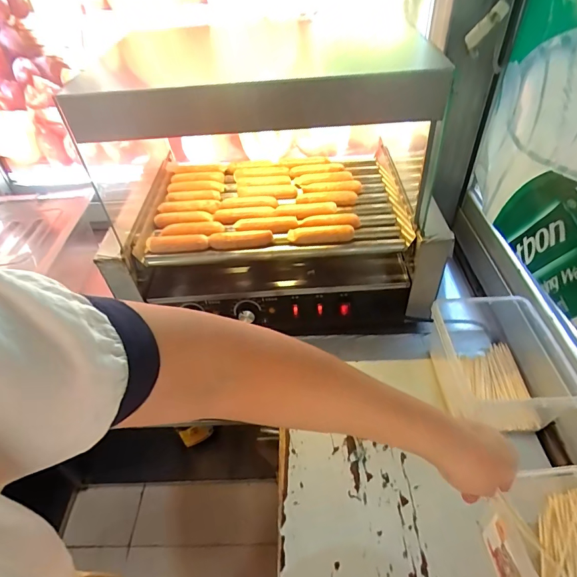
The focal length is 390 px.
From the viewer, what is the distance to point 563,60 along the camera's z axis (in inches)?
20.73

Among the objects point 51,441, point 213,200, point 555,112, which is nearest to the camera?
point 51,441

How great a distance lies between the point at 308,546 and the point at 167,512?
0.972 m

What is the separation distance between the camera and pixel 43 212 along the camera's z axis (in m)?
0.970

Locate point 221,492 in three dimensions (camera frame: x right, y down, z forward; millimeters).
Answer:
(-224, 683, 1311)

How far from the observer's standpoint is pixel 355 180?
2.686ft

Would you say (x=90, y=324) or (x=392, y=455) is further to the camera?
(x=392, y=455)

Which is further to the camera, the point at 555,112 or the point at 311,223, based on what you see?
the point at 311,223

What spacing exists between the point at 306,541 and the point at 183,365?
1.262ft

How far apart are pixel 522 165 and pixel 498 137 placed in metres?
0.109

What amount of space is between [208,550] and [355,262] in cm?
105.3

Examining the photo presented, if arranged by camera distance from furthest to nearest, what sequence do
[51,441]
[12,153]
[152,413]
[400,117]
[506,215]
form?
[12,153] → [506,215] → [400,117] → [152,413] → [51,441]

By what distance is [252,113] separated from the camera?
46.2cm

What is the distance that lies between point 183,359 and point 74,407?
0.075 metres

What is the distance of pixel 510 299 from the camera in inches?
26.07

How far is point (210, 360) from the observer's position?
281 mm

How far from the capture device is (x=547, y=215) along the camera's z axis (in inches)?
22.31

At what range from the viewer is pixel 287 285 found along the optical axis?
73.5 centimetres

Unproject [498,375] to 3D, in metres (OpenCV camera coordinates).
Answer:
(0.356, 0.148, 0.663)

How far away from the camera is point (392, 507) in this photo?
539mm

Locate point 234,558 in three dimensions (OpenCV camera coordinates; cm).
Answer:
(-16.4, 82.9, 119.9)

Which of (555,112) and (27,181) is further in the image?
(27,181)

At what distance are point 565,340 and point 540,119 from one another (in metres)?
0.327
